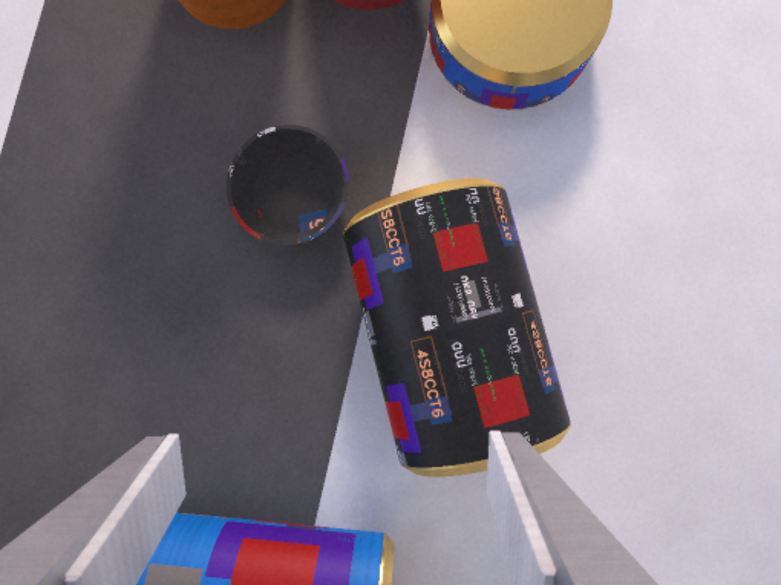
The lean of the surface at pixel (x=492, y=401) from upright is 85°.
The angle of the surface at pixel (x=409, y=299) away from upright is 63°.
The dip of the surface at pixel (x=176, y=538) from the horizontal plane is 58°.
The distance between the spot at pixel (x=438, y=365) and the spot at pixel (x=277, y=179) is 14.0 cm.
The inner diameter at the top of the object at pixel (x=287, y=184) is 5.6 cm.
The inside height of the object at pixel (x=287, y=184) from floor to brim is 1.6 cm.
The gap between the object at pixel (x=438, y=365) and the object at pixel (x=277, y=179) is 1.4 cm.
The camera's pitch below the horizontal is 85°.
